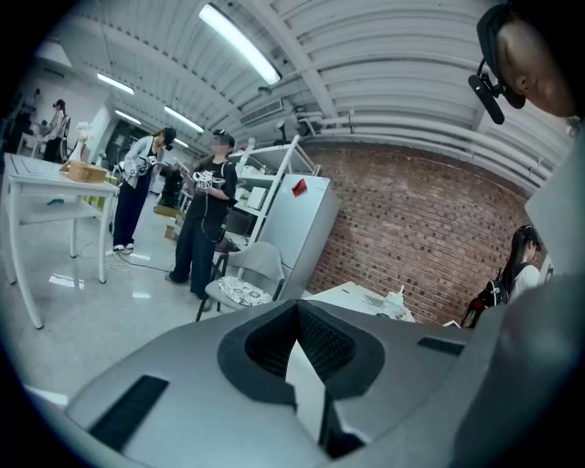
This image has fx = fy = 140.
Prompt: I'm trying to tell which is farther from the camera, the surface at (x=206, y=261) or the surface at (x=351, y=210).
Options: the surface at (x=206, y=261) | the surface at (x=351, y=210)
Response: the surface at (x=351, y=210)

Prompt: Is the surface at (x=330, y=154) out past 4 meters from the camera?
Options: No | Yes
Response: No

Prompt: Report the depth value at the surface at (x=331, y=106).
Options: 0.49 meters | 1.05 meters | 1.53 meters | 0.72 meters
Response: 1.53 meters

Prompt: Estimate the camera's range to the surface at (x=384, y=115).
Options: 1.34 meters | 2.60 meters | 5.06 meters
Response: 1.34 meters

